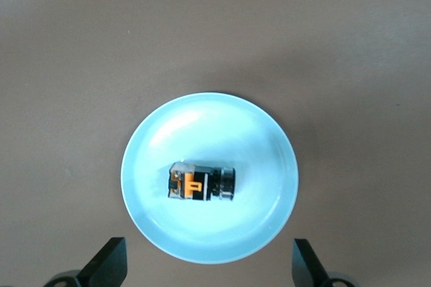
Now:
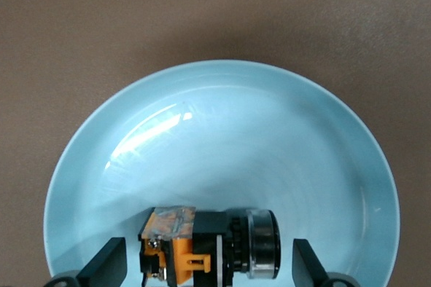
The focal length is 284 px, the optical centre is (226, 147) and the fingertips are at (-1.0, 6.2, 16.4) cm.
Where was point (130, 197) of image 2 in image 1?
[164, 156]
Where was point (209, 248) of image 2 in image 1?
[201, 179]
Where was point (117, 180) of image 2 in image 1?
[158, 147]
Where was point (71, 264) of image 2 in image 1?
[131, 186]
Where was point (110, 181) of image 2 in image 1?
[154, 147]
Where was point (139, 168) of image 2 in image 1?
[169, 142]
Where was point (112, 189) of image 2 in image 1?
[155, 151]
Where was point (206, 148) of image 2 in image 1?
[205, 134]
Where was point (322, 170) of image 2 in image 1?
[263, 151]
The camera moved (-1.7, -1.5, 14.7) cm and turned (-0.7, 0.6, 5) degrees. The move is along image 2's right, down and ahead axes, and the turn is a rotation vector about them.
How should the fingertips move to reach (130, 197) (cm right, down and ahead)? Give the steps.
Match in image 1: (164, 156)
Lens distortion: small
Without the rotation = (164, 156) rotated by (0.7, -0.6, -5) degrees = (162, 158)
Disparity in y = 158 − 197 = -39 px
Pixels from centre = 158 − 147 = 11 px
Depth = (focal length × move down − pixels from centre × move ahead) / disparity = (284 × (-1.5) − 11 × 14.7) / (-39) = (-426 − 161.7) / (-39) = -587.7 / (-39) = 15.1 cm
Right of the camera = (x − centre x) × depth / focal length = (130 − 226) × 15.1 / 284 = -5.1 cm
Down from the camera = (y − centre y) × depth / focal length = (197 − 147) × 15.1 / 284 = 2.7 cm
From the fingertips = (right, down, depth) − fingertips = (-5.1, 2.7, 15.1) − (-1.0, 6.2, 16.4) = (-4.1, -3.5, -1.3) cm
Between the fingers? no
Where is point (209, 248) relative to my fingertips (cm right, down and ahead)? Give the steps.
Match in image 1: (201, 179)
Lens distortion: small
Without the rotation = (201, 179) rotated by (0.7, -0.6, -5) degrees = (201, 178)
Disparity in y = 178 − 248 = -70 px
Pixels from centre = 178 − 147 = 31 px
Depth = (focal length × move down − pixels from centre × move ahead) / disparity = (284 × (-1.5) − 31 × 14.7) / (-70) = (-426 − 455.7) / (-70) = -881.7 / (-70) = 12.6 cm
Right of the camera = (x − centre x) × depth / focal length = (209 − 226) × 12.6 / 284 = -0.8 cm
Down from the camera = (y − centre y) × depth / focal length = (248 − 147) × 12.6 / 284 = 4.5 cm
From the fingertips = (right, down, depth) − fingertips = (-0.8, 4.5, 12.6) − (-1.0, 6.2, 16.4) = (0.2, -1.7, -3.8) cm
Between the fingers? no
